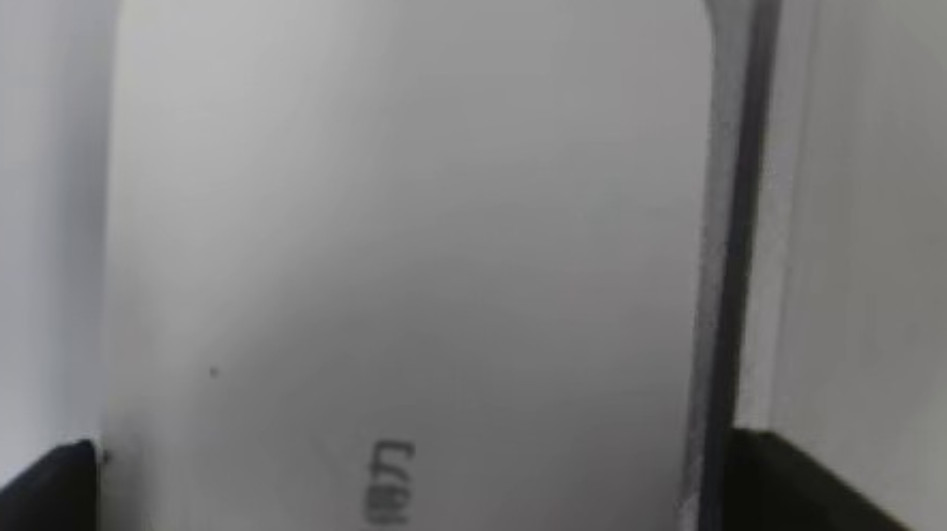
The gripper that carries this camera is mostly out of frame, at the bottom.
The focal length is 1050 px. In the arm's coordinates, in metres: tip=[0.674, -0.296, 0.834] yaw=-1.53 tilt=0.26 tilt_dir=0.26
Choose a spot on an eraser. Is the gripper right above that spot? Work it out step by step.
Eraser: pixel (406, 352)
Going straight down, the gripper lands at: (410, 508)
Gap right in the picture ≈ 0.000 m
Gap up in the picture ≈ 0.021 m
Picture right, in the arm's axes = (cos(yaw), sin(yaw)) = (cos(-1.53), sin(-1.53)) = (0.041, -0.999)
Picture up, in the arm's axes = (-sin(yaw), cos(yaw)) = (0.999, 0.041)
Move = gap right · picture right + gap up · picture up = 0.000 · (0.041, -0.999) + 0.021 · (0.999, 0.041) = (0.021, 0.001) m
Target = tip + move = (0.674, -0.296) + (0.021, 0.001) = (0.695, -0.295) m
Distance to move = √(0.021² + 0.001²) = 0.021 m
Lined up (within 0.02 m)? 0.021 ≥ 0.02, so no
